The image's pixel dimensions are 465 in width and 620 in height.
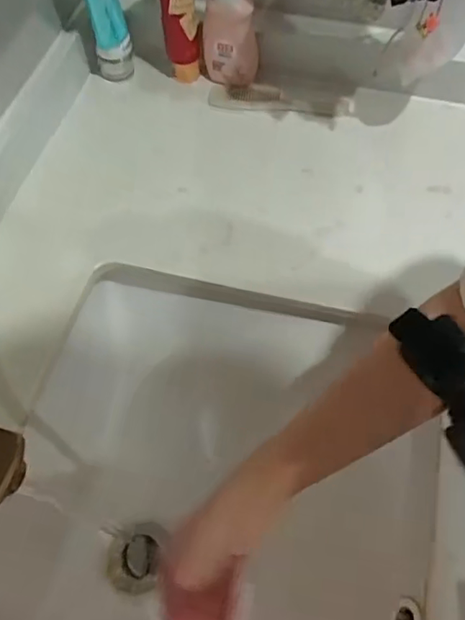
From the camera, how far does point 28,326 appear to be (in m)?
0.457

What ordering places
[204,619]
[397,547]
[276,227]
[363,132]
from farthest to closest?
[363,132], [276,227], [204,619], [397,547]

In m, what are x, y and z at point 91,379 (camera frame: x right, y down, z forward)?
(-0.141, 0.069, 0.567)

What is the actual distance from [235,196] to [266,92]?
157mm

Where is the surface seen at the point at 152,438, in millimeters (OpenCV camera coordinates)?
(-82, 131, 581)

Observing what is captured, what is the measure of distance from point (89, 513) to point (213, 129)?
38.8 cm

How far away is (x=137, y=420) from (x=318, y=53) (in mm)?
419

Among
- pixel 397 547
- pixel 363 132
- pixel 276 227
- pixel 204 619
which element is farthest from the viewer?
pixel 363 132

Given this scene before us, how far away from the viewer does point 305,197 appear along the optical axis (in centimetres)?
52.0

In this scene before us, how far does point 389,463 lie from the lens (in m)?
0.401

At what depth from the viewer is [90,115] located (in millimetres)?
572

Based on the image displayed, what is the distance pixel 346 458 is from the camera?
1.226 ft

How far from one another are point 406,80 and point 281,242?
0.601 ft

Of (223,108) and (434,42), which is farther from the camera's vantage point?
(223,108)

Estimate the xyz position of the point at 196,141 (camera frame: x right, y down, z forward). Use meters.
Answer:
(-0.036, -0.169, 0.553)

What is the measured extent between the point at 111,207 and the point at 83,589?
0.335 m

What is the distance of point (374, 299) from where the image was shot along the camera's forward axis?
45.9cm

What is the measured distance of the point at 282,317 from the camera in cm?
50.5

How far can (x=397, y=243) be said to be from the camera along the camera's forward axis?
483 millimetres

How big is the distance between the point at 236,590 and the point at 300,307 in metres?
0.228

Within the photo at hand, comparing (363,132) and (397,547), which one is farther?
(363,132)

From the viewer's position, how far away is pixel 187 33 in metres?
0.543

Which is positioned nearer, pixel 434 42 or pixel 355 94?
pixel 434 42
